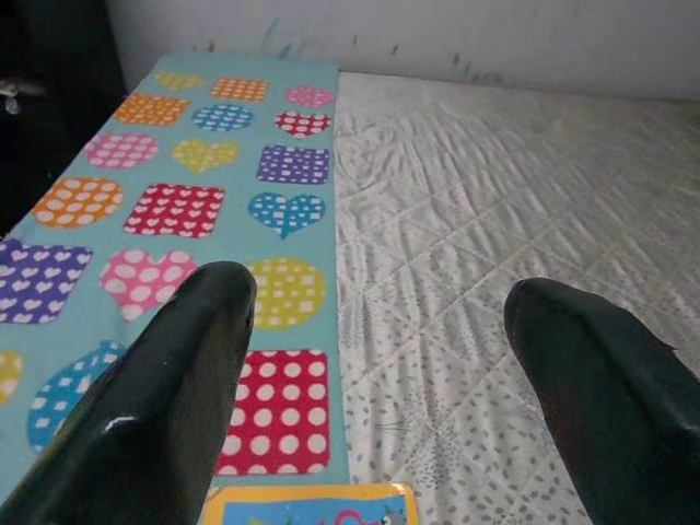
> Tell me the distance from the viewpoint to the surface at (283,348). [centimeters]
It's 53.1 centimeters away.
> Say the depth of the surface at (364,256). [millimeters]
674 millimeters.
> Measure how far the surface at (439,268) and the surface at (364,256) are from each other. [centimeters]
approx 11.4 centimeters
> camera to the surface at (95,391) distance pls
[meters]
0.061 meters, roughly.
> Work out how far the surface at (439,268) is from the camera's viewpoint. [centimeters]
About 66.9 centimeters from the camera.
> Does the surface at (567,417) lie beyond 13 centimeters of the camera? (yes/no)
no
